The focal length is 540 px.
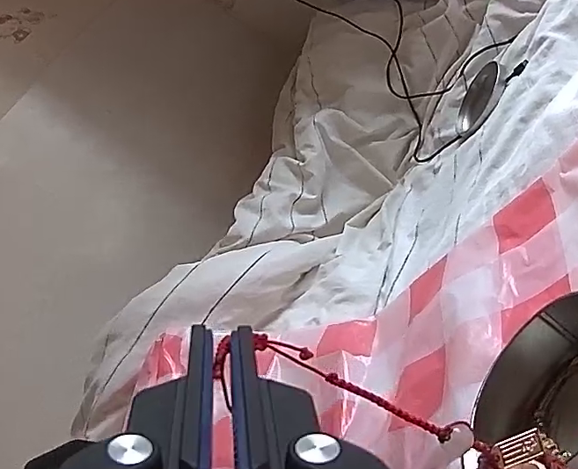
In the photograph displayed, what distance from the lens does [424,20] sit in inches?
31.87

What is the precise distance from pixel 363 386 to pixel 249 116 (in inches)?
32.50

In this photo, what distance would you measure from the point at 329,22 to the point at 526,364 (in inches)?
32.09

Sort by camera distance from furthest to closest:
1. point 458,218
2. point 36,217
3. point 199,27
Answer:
point 199,27
point 36,217
point 458,218

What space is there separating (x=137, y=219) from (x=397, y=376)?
26.52 inches

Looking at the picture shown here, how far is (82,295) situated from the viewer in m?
0.880

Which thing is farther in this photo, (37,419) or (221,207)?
(221,207)

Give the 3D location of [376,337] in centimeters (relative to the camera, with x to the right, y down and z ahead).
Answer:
(8.7, 10.1, 52.1)

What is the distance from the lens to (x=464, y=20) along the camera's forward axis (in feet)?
2.440

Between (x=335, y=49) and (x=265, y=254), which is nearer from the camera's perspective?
(x=265, y=254)

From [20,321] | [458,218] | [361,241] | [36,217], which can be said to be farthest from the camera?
[36,217]

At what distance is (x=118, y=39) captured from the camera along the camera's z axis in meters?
1.142

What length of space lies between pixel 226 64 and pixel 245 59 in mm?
57

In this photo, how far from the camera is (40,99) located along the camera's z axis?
3.295 ft

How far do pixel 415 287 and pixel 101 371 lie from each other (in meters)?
0.387

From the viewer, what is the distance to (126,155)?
3.368 ft

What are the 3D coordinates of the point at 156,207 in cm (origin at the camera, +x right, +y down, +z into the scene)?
(-25.1, -5.0, 100.5)

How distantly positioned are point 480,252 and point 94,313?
0.676 metres

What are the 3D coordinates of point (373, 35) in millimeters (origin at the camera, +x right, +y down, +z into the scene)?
(150, -335, 872)

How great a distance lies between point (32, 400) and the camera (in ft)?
2.541

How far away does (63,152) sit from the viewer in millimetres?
975

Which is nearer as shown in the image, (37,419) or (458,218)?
(458,218)

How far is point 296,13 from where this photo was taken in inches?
48.30
